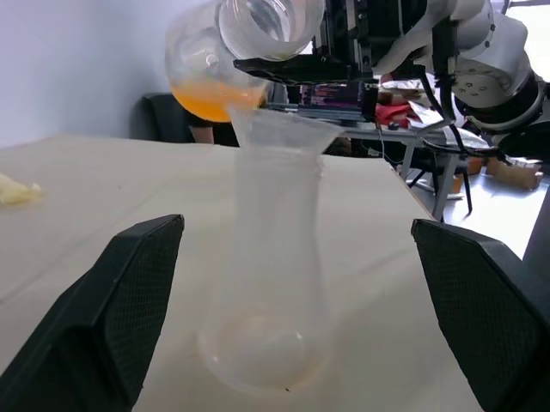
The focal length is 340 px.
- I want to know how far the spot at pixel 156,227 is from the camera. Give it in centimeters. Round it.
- 8 cm
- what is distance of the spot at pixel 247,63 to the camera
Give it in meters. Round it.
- 0.21 m
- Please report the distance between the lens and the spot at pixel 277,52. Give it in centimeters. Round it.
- 21 cm
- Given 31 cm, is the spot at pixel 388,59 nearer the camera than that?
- Yep
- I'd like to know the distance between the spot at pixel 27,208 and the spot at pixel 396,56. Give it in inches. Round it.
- 17 in
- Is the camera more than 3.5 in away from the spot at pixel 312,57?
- Yep
